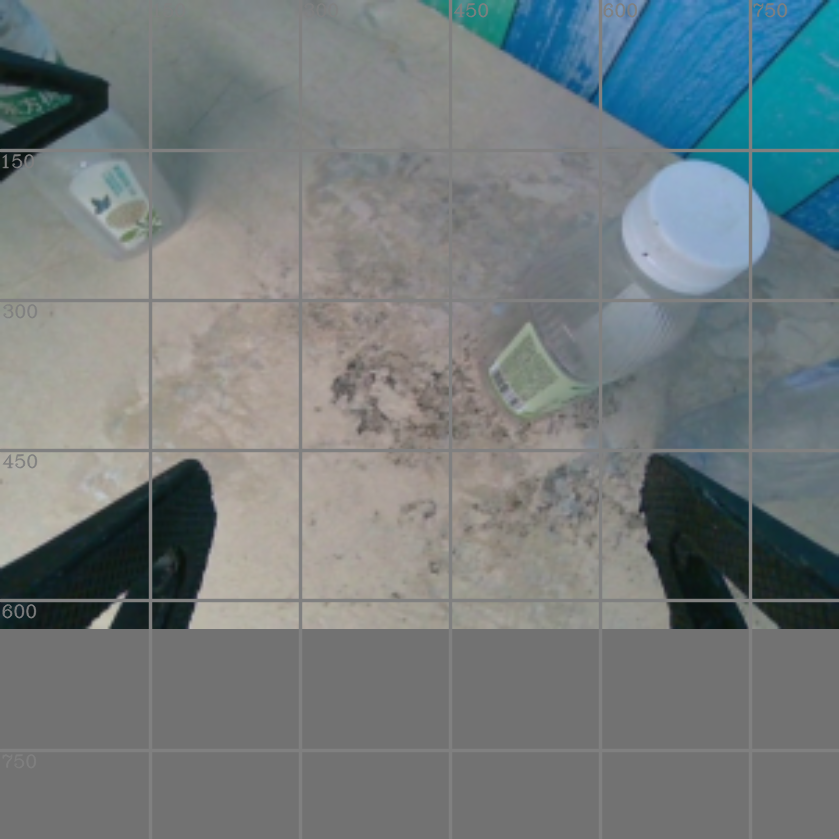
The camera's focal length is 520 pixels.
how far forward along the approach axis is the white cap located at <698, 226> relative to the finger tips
7.6 cm
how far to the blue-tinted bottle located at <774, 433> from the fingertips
21.3 cm
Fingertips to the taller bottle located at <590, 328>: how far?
12.2 cm
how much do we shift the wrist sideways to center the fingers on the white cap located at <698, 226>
8.0 cm right
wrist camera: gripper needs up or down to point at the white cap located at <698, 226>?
Up
